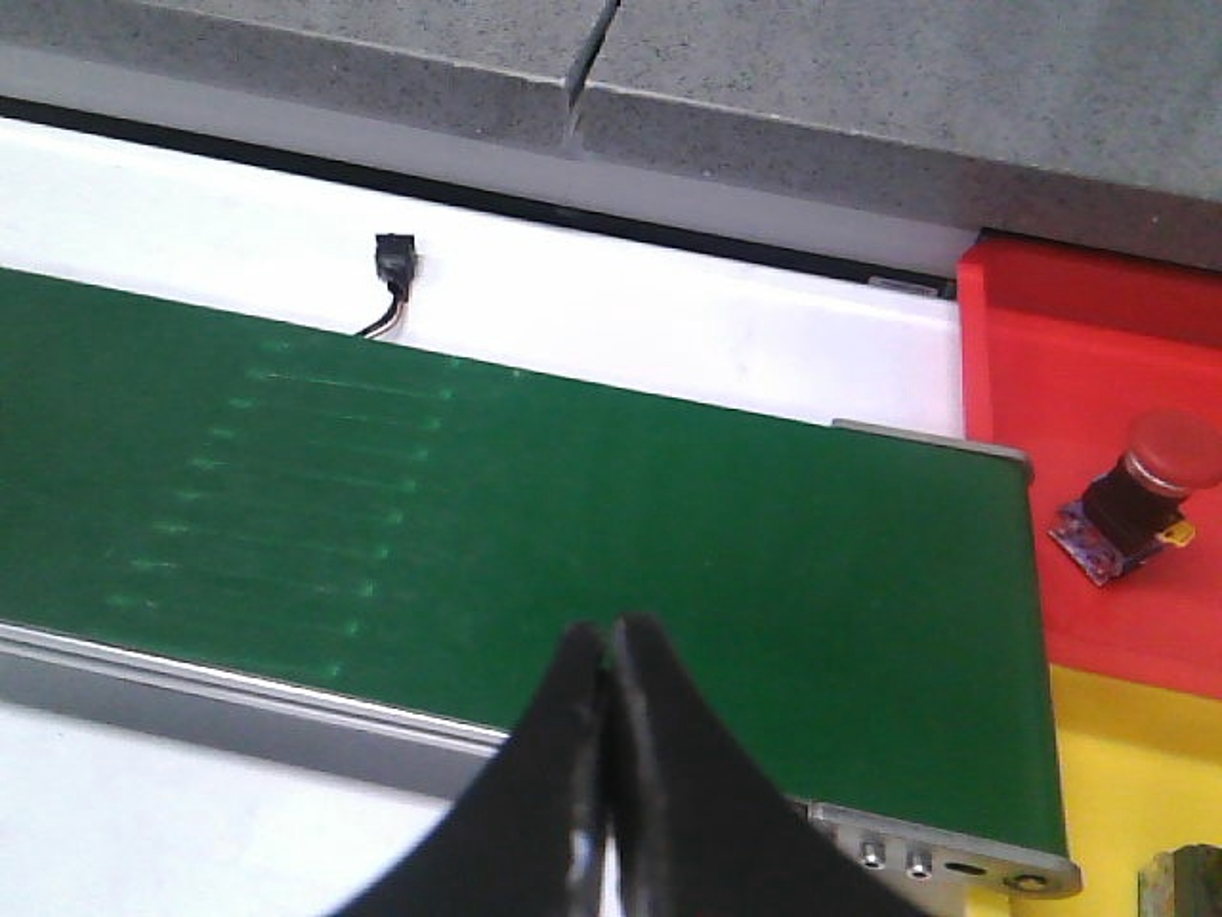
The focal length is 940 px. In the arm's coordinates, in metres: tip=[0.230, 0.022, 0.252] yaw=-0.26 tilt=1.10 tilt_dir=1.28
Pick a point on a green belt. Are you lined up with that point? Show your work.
Green belt: at (573, 499)
Where the gripper would land if it went straight down: below the picture
Error right in the picture ≈ -0.010 m
Error up in the picture ≈ 0.157 m
Picture right, in the arm's axes = (cos(yaw), sin(yaw)) = (cos(-0.26), sin(-0.26)) = (0.966, -0.257)
Picture up, in the arm's axes = (-sin(yaw), cos(yaw)) = (0.257, 0.966)
Move = error right · picture right + error up · picture up = -0.010 · (0.966, -0.257) + 0.157 · (0.257, 0.966) = (0.031, 0.154) m
New position = tip + move = (0.230, 0.022) + (0.031, 0.154) = (0.261, 0.176) m
Length of the move = √(0.031² + 0.154²) = 0.157 m
Lined up (within 0.02 m)? 0.157 ≥ 0.02, so no
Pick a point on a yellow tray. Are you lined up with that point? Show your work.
Yellow tray: at (1127, 765)
Where the gripper would land if it went straight down: below the picture
Error right in the picture ≈ 0.202 m
Error up in the picture ≈ 0.093 m
Picture right, in the arm's axes = (cos(yaw), sin(yaw)) = (cos(-0.26), sin(-0.26)) = (0.966, -0.257)
Picture up, in the arm's axes = (-sin(yaw), cos(yaw)) = (0.257, 0.966)
Move = error right · picture right + error up · picture up = 0.202 · (0.966, -0.257) + 0.093 · (0.257, 0.966) = (0.219, 0.038) m
New position = tip + move = (0.230, 0.022) + (0.219, 0.038) = (0.449, 0.060) m
Length of the move = √(0.219² + 0.038²) = 0.222 m
Lined up (within 0.02 m)? 0.222 ≥ 0.02, so no
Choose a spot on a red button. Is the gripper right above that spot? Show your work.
Red button: at (1146, 486)
Where the gripper would land if it went straight down: below the picture
Error right in the picture ≈ 0.214 m
Error up in the picture ≈ 0.178 m
Picture right, in the arm's axes = (cos(yaw), sin(yaw)) = (cos(-0.26), sin(-0.26)) = (0.966, -0.257)
Picture up, in the arm's axes = (-sin(yaw), cos(yaw)) = (0.257, 0.966)
Move = error right · picture right + error up · picture up = 0.214 · (0.966, -0.257) + 0.178 · (0.257, 0.966) = (0.252, 0.117) m
New position = tip + move = (0.230, 0.022) + (0.252, 0.117) = (0.482, 0.139) m
Length of the move = √(0.252² + 0.117²) = 0.278 m
Lined up (within 0.02 m)? 0.278 ≥ 0.02, so no
